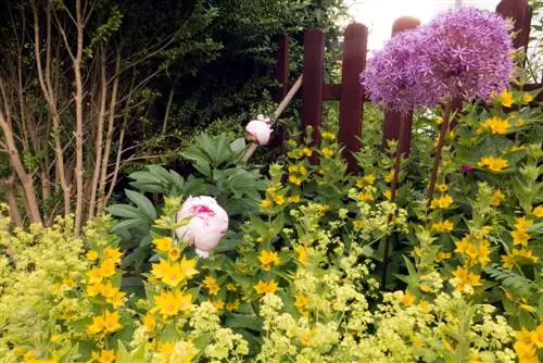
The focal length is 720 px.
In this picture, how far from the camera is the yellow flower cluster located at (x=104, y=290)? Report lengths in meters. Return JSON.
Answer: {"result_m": 1.18}
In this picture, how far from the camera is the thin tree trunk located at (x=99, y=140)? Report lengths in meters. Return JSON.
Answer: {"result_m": 1.79}
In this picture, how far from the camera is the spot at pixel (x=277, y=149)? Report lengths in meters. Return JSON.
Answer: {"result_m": 2.07}
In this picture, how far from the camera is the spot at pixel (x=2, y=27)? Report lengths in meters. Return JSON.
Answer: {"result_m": 1.74}
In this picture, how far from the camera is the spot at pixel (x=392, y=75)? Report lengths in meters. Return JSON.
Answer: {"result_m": 1.38}
